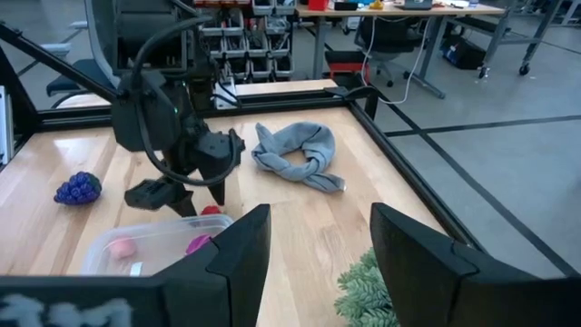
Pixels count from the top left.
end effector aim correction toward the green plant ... 5 centimetres to the right, then 14 centimetres down
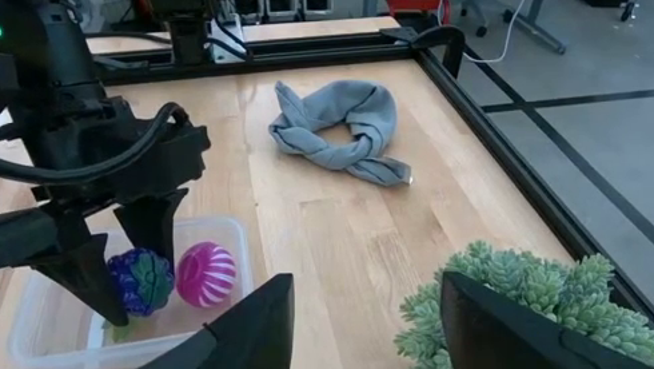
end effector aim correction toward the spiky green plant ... 12 centimetres to the right, then 7 centimetres down
